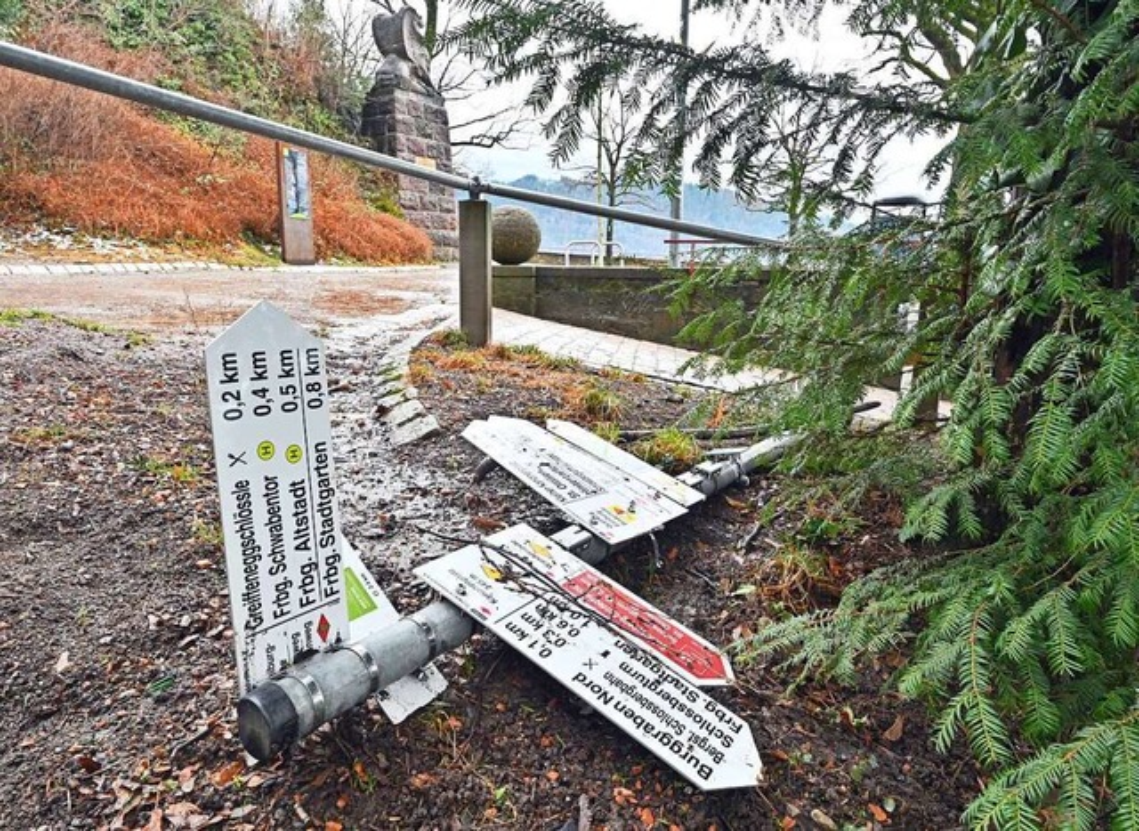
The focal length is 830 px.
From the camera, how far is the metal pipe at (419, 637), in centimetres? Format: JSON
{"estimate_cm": 204}
